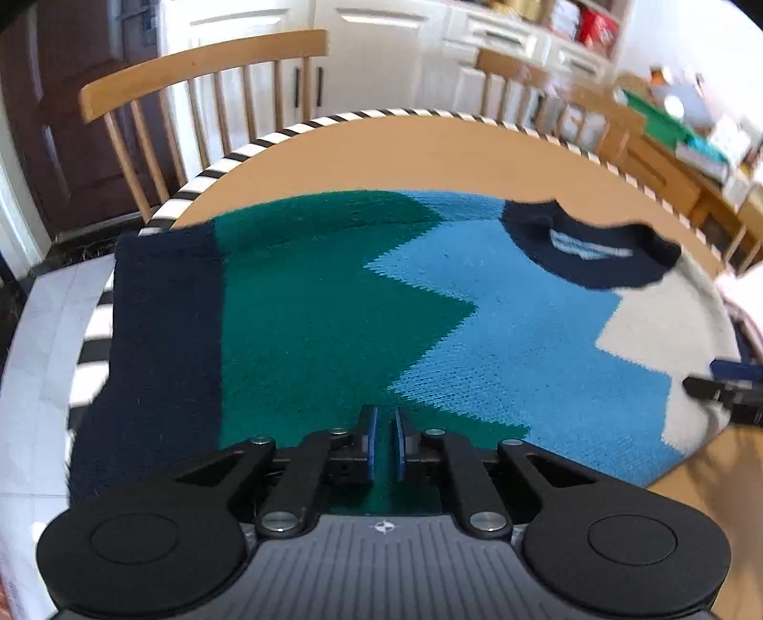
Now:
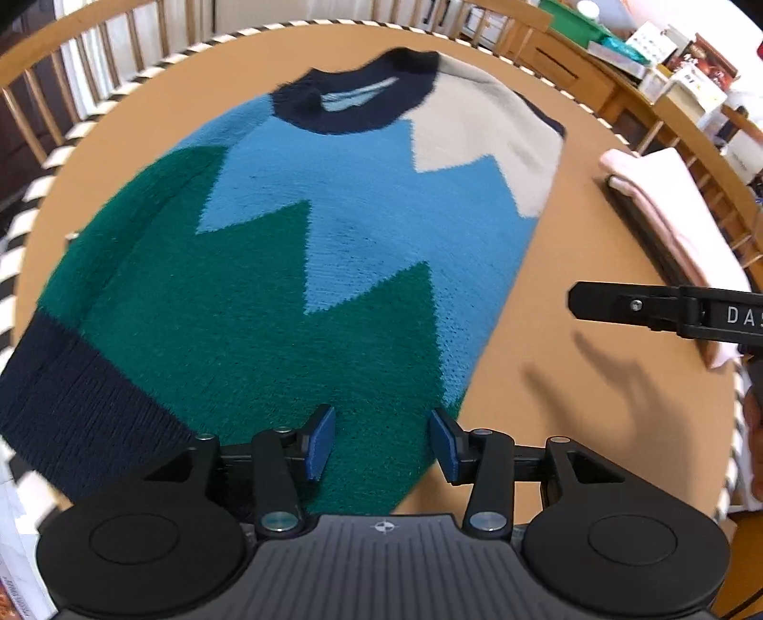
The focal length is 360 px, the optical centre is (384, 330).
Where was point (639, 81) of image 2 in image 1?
[723, 185]
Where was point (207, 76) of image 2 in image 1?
[344, 158]
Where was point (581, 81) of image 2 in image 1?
[668, 186]
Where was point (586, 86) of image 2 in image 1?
[674, 190]
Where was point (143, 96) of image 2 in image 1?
[275, 166]
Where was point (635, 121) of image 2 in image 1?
[718, 225]
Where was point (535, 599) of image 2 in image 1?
on the gripper
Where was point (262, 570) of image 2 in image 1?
on the gripper
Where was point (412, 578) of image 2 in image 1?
on the gripper
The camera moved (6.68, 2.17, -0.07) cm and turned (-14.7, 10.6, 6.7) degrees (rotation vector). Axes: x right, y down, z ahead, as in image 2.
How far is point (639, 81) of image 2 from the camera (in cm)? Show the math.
Same point in image 1: (723, 185)
Lens distortion: too large to triangulate
Depth by eye ≈ 57.0 cm
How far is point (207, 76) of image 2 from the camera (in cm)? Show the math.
Same point in image 1: (344, 158)
Lens distortion: too large to triangulate
Depth by eye ≈ 28.6 cm
